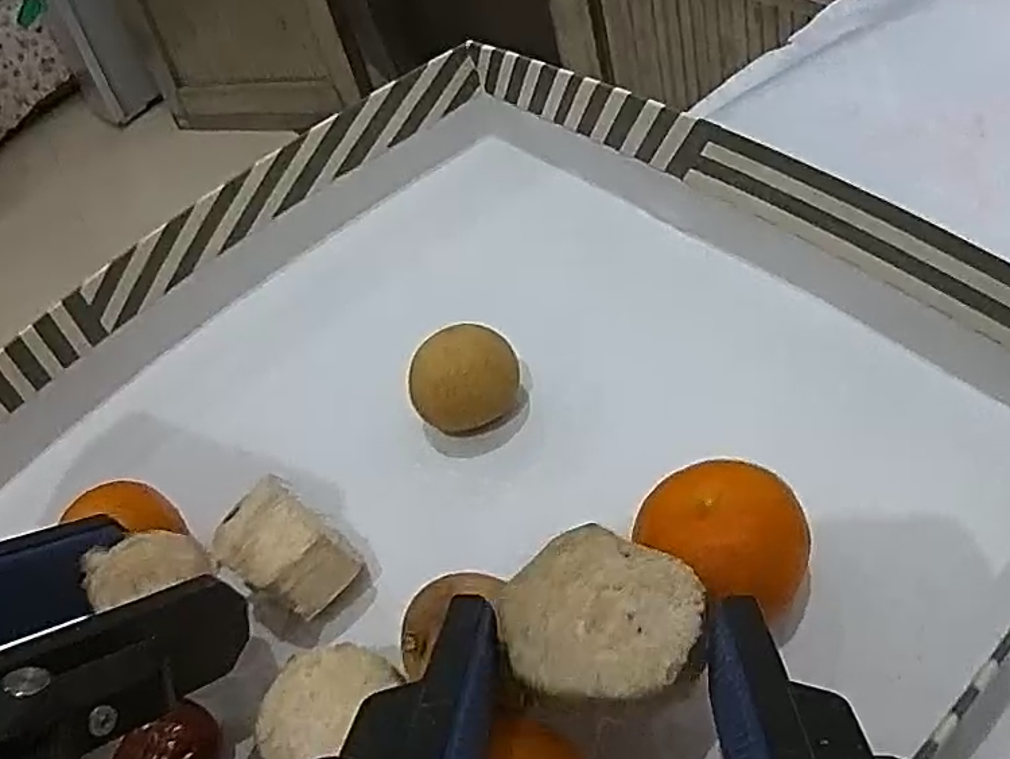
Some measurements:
- From the camera's view, would pushing the brown round fruit at x=465, y=376 on its right side make it slide toward the orange at x=727, y=517?
- No.
- Starting above the orange at x=727, y=517, does the gripper need to move right in the image to reach the brown round fruit at x=465, y=376?
- No.
